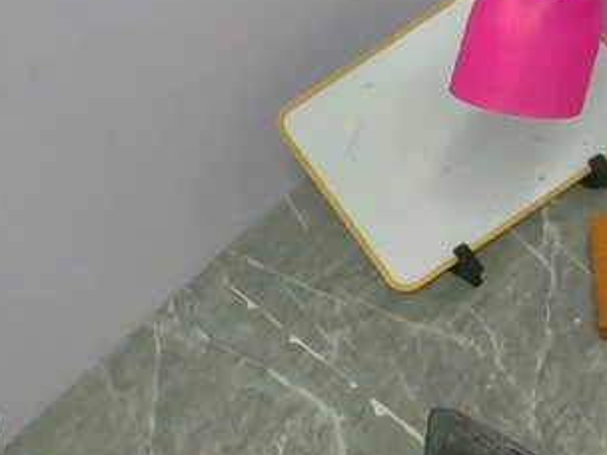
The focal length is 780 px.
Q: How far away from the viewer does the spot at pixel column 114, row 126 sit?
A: 73.1 cm.
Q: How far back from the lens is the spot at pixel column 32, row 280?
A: 73.5 cm.
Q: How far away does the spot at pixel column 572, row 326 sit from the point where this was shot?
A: 66.9 cm.
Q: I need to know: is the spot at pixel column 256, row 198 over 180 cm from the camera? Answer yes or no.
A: No.
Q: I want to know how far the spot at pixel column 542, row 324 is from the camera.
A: 67.8 cm.
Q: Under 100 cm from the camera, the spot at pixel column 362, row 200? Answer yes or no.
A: Yes.
